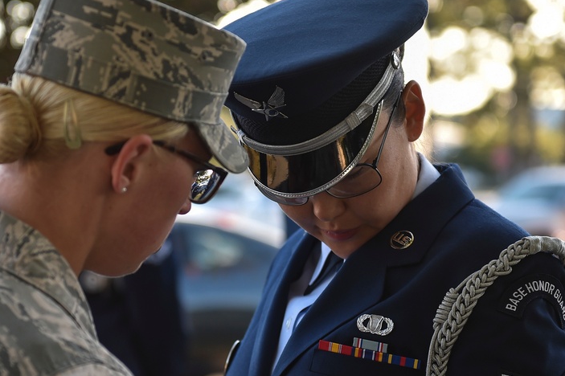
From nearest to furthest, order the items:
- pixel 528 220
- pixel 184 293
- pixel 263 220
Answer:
pixel 184 293 < pixel 528 220 < pixel 263 220

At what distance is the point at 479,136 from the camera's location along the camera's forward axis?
127 ft

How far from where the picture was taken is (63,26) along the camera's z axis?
1.48m

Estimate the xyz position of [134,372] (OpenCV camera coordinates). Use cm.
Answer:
(-73, 91, 446)

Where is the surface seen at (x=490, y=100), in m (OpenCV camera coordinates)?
(6.18, -2.61, 27.05)

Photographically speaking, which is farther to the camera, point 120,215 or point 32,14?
point 32,14

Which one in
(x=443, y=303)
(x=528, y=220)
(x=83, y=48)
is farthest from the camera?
(x=528, y=220)

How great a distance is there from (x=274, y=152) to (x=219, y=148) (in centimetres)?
41

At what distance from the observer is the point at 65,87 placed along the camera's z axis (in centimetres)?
145

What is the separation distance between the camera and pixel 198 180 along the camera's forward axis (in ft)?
6.01

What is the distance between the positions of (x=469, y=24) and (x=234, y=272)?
46.9ft

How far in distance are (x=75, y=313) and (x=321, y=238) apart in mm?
842

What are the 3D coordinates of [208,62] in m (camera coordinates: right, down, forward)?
(-0.13, -0.22, 1.57)

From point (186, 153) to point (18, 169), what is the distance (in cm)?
28

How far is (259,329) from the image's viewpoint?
88.4 inches

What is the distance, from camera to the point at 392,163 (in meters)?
2.04

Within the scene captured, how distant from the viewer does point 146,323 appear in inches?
174

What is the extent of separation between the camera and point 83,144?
1433 millimetres

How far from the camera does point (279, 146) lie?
2007 mm

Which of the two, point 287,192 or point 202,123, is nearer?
point 202,123

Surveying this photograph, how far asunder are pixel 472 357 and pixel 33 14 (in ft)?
8.26

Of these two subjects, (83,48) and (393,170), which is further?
(393,170)

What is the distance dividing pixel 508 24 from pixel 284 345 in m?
20.0
